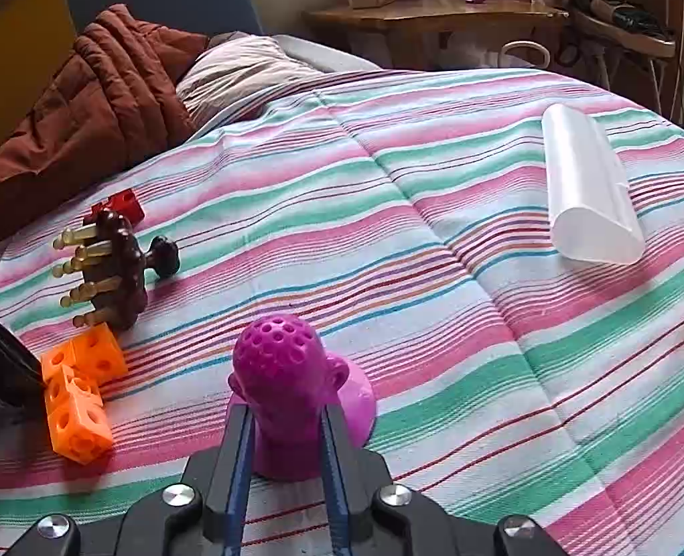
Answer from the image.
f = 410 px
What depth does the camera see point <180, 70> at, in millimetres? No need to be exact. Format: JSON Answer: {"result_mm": 498}
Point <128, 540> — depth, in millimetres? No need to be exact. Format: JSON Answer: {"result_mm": 54}
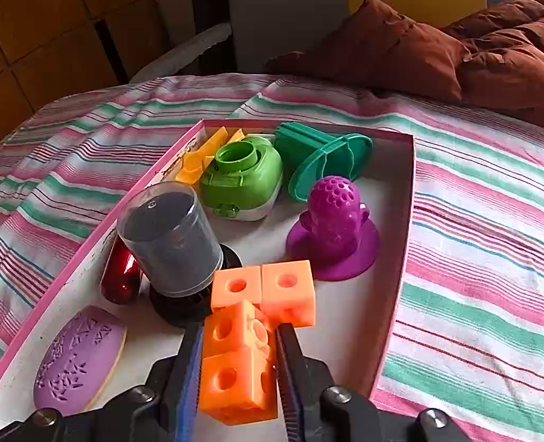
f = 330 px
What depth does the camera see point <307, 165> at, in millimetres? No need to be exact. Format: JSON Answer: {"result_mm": 200}
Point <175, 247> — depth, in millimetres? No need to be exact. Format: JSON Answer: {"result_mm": 140}
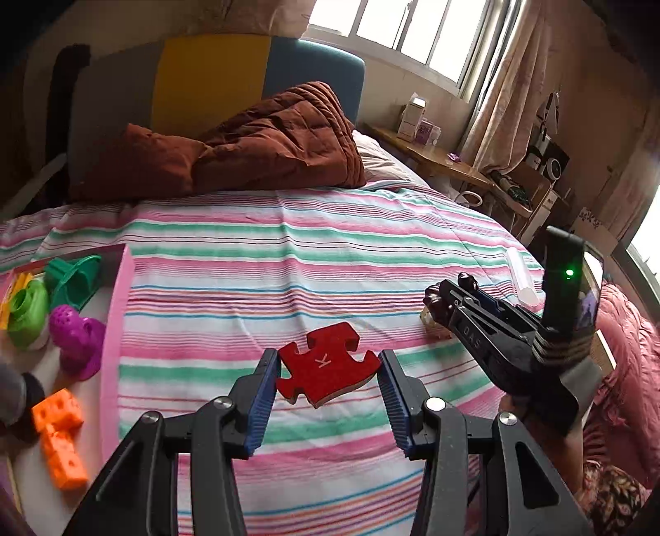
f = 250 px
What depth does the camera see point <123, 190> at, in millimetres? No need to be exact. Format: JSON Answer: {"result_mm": 248}
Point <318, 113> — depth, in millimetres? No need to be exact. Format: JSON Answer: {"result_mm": 426}
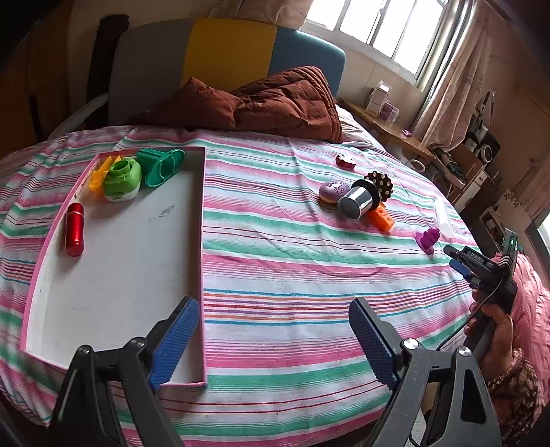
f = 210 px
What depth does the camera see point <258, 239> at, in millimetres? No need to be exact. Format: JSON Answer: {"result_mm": 242}
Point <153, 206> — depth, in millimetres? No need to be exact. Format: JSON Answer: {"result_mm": 227}
